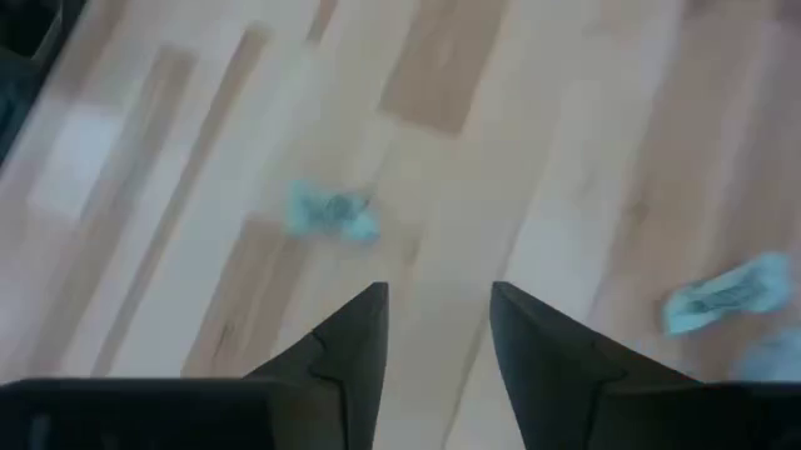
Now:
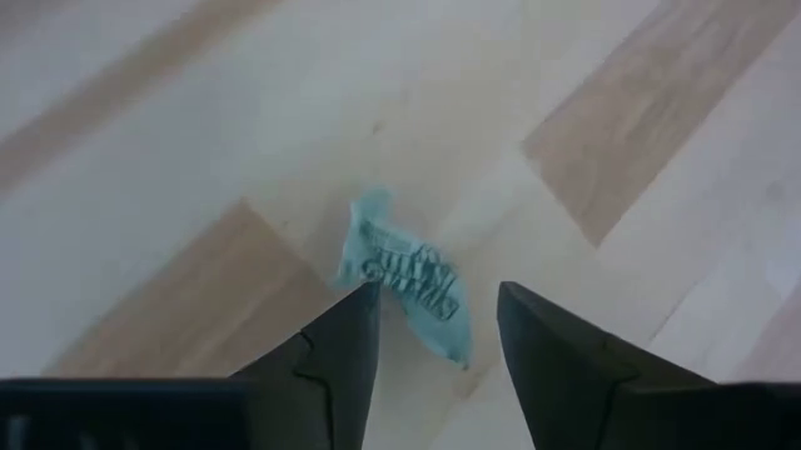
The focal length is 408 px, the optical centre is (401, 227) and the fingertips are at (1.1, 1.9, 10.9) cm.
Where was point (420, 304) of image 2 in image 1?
[343, 219]
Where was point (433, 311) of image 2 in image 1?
[349, 218]
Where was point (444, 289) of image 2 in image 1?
[351, 206]
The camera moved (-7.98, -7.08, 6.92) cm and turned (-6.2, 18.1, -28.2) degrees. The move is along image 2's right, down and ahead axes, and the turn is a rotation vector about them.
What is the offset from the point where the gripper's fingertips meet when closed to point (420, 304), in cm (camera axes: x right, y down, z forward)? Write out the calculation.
Same point in image 1: (343, 219)
Lens distortion: small
Corrected for the turn = (343, 219) rotated by (6.2, -18.1, 28.2) degrees = (228, 110)
Parallax in y = 110 − 304 = -194 px
Pixels from centre = 110 − 227 = -117 px
Depth = (focal length × move down − pixels from centre × move ahead) / parallax = (408 × (-7.08) − (-117) × 6.92) / (-194) = (-2888.64 − (-809.64)) / (-194) = -2079 / (-194) = 10.7 cm
Right of the camera = (x − centre x) × depth / focal length = (420 − 401) × 10.7 / 408 = 0.5 cm
Down from the camera = (y − centre y) × depth / focal length = (304 − 227) × 10.7 / 408 = 2.0 cm
From the fingertips = (right, down, depth) − fingertips = (0.5, 2.0, 10.7) − (1.1, 1.9, 10.9) = (-0.6, 0.1, -0.2) cm
Is that point where the fingertips would close? yes
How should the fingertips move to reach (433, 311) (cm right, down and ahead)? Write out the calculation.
Same point in image 1: (349, 218)
Lens distortion: small
Corrected for the turn = (349, 218) rotated by (6.2, -18.1, 28.2) degrees = (235, 112)
Parallax in y = 112 − 311 = -199 px
Pixels from centre = 112 − 227 = -115 px
Depth = (focal length × move down − pixels from centre × move ahead) / parallax = (408 × (-7.08) − (-115) × 6.92) / (-199) = (-2888.64 − (-795.8)) / (-199) = -2092.84 / (-199) = 10.5 cm
Right of the camera = (x − centre x) × depth / focal length = (433 − 401) × 10.5 / 408 = 0.8 cm
Down from the camera = (y − centre y) × depth / focal length = (311 − 227) × 10.5 / 408 = 2.2 cm
From the fingertips = (right, down, depth) − fingertips = (0.8, 2.2, 10.5) − (1.1, 1.9, 10.9) = (-0.3, 0.3, -0.4) cm
Is that point where the fingertips would close? yes
